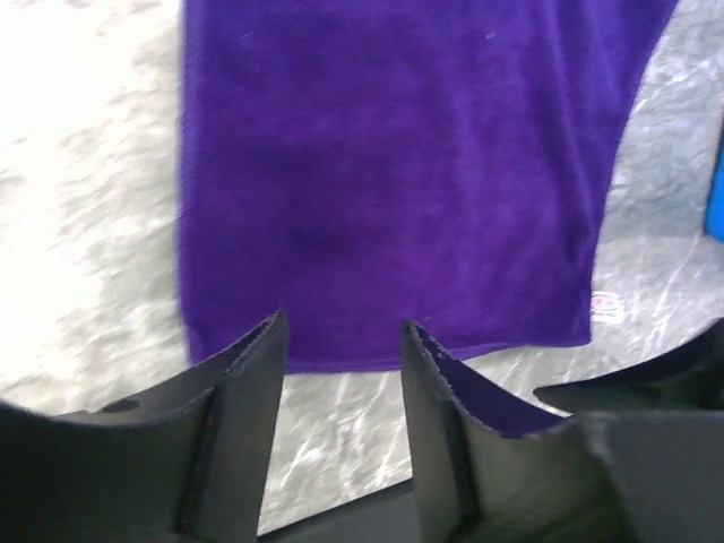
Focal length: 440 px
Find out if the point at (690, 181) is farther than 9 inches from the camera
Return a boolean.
True

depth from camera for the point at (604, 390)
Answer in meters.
Approximately 0.231 meters.

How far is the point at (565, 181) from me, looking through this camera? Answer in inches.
Approximately 11.8 inches.

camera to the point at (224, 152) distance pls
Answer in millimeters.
Approximately 204 millimeters.

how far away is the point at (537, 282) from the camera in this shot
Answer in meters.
Approximately 0.320 meters.

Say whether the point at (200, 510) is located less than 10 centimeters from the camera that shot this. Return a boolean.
True

